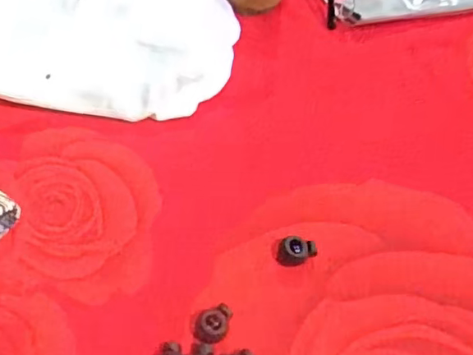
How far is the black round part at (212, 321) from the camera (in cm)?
26.3
